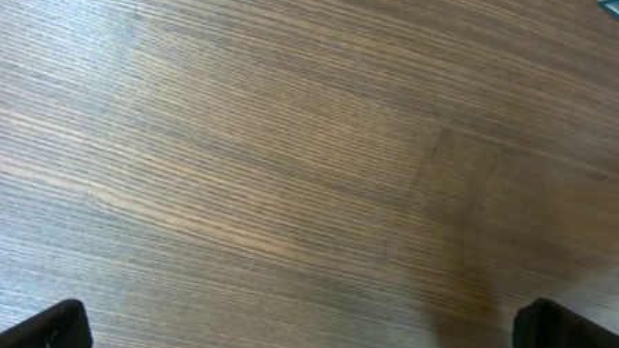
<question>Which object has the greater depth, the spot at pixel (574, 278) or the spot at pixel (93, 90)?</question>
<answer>spot at pixel (574, 278)</answer>
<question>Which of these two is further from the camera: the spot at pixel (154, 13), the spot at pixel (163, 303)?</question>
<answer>spot at pixel (163, 303)</answer>
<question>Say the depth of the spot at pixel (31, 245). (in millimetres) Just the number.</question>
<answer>237</answer>
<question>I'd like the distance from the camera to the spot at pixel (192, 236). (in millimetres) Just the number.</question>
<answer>244</answer>
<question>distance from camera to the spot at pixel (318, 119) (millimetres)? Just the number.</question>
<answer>236</answer>
